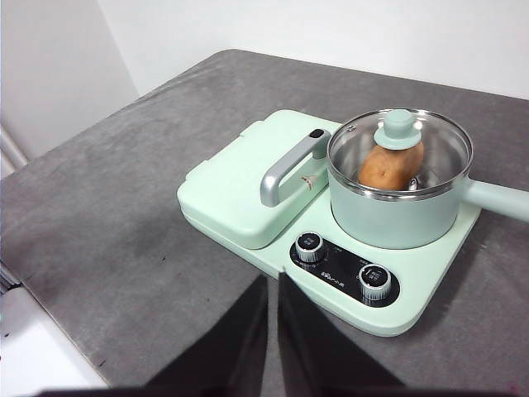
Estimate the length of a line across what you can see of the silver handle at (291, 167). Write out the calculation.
Real size ≈ 13.3 cm
Endpoints: (260, 199), (329, 131)
Size in the image = √((329 - 260)² + (199 - 131)²) = 97 px
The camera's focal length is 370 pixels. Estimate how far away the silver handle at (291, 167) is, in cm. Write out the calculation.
Distance = focal length · real size / size in the image = 370 · 13.3 / 97 = 50.7 cm
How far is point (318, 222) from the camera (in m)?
0.481
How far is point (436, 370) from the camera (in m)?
0.383
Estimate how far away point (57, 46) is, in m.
1.374
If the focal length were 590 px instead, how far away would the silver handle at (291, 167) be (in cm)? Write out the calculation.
Distance = focal length · real size / size in the image = 590 · 13.3 / 97 = 80.9 cm
